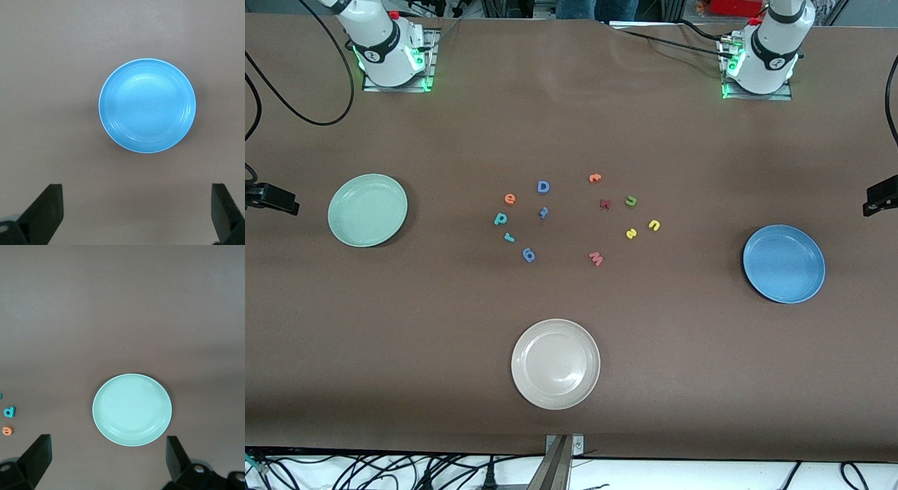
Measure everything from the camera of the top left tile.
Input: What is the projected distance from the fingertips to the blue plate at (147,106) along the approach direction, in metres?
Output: about 0.370 metres
